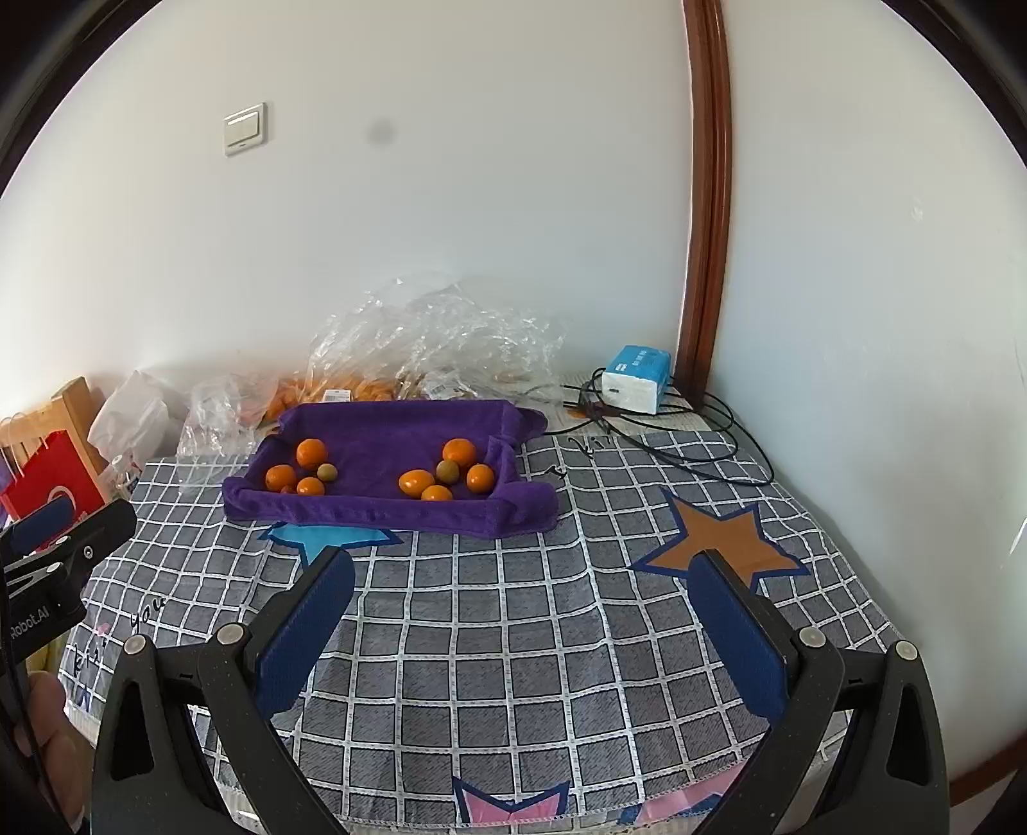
Does a leftward nudge carry the orange star away from the centre or toward the centre of the image?
Options: toward the centre | away from the centre
toward the centre
Which side of the image centre is crowded by the orange star, left or right?
Options: left | right
right
